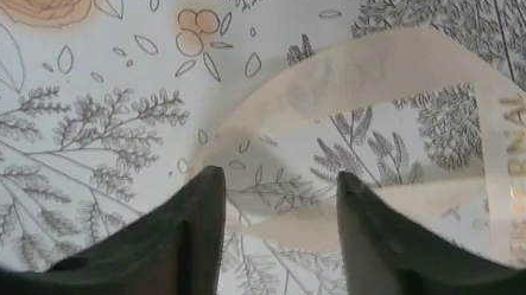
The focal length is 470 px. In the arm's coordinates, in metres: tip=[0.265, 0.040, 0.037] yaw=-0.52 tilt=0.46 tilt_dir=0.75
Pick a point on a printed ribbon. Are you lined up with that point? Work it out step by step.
Printed ribbon: pixel (405, 62)
Going straight down, the gripper lands at: (268, 134)
Error right in the picture ≈ 0.049 m
Error up in the picture ≈ 0.028 m
Picture right, in the arm's axes = (cos(yaw), sin(yaw)) = (cos(-0.52), sin(-0.52)) = (0.868, -0.497)
Picture up, in the arm's axes = (-sin(yaw), cos(yaw)) = (0.497, 0.868)
Move = error right × picture right + error up × picture up = 0.049 × (0.868, -0.497) + 0.028 × (0.497, 0.868) = (0.056, 0.000) m
Target = tip + move = (0.265, 0.040) + (0.056, 0.000) = (0.321, 0.040) m
Distance to move = √(0.056² + 0.000²) = 0.056 m
Lined up (within 0.02 m)? 0.056 ≥ 0.02, so no
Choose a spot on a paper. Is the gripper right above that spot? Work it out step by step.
Paper: pixel (86, 32)
Going straight down, the gripper lands at: (268, 134)
Error right in the picture ≈ -0.061 m
Error up in the picture ≈ 0.042 m
Picture right, in the arm's axes = (cos(yaw), sin(yaw)) = (cos(-0.52), sin(-0.52)) = (0.868, -0.497)
Picture up, in the arm's axes = (-sin(yaw), cos(yaw)) = (0.497, 0.868)
Move = error right × picture right + error up × picture up = -0.061 × (0.868, -0.497) + 0.042 × (0.497, 0.868) = (-0.032, 0.067) m
Target = tip + move = (0.265, 0.040) + (-0.032, 0.067) = (0.233, 0.107) m
Distance to move = √((-0.032)² + 0.067²) = 0.074 m
Lined up (within 0.02 m)? 0.074 ≥ 0.02, so no
